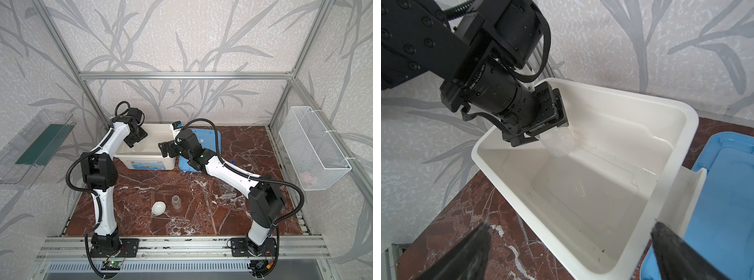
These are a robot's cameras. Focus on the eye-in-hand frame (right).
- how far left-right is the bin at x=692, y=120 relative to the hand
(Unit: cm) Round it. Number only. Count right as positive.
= 16
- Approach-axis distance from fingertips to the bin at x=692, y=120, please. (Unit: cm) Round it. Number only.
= 13
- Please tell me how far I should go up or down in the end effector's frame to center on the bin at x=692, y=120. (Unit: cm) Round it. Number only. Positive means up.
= 1
